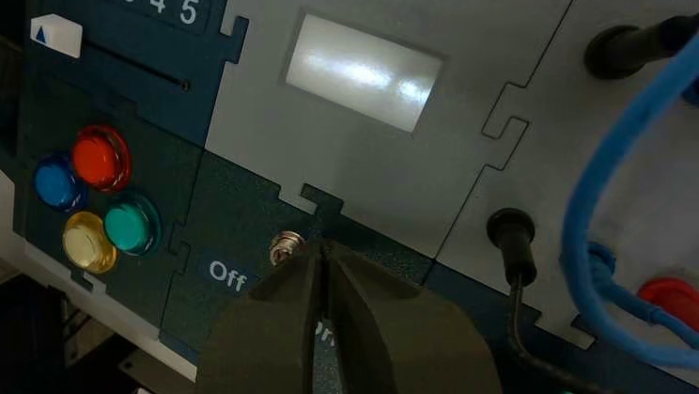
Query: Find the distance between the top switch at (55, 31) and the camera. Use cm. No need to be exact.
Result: 16cm.
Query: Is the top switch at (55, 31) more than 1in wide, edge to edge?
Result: No.
